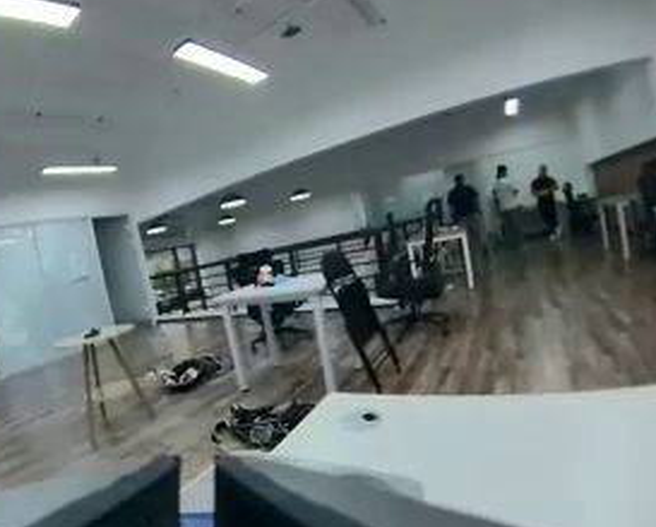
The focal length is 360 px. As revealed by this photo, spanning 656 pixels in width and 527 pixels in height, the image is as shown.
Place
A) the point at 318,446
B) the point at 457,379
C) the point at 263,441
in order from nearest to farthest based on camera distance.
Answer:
the point at 318,446
the point at 263,441
the point at 457,379

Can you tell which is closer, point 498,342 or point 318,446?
point 318,446

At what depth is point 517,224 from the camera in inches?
220.20

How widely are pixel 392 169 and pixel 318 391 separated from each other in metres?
4.06

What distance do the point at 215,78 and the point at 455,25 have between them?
3035mm

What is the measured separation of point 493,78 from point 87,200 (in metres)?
6.50

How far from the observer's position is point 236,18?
3.43 m

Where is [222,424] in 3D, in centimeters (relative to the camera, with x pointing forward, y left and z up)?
(200.9, 59.1, -97.9)

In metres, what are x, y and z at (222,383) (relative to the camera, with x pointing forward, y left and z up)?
(2.787, 0.821, -0.991)

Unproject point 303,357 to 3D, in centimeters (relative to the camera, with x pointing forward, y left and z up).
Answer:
(319.6, 18.9, -82.6)

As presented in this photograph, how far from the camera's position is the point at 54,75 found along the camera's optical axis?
122.43 inches

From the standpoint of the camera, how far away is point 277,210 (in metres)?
5.75

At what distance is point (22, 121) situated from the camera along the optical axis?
3.65 meters

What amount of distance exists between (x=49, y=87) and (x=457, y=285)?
579.3 cm

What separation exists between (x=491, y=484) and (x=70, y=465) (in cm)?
229.6

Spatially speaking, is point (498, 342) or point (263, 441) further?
point (498, 342)

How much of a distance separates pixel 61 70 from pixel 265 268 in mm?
3367

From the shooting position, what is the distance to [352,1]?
3479 mm

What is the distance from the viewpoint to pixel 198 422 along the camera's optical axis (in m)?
2.15

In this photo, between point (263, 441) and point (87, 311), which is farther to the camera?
point (87, 311)

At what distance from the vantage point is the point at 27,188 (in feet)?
13.82

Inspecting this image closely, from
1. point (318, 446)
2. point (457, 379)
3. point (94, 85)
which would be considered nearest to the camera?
point (318, 446)

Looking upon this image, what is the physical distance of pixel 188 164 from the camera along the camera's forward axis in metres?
5.26
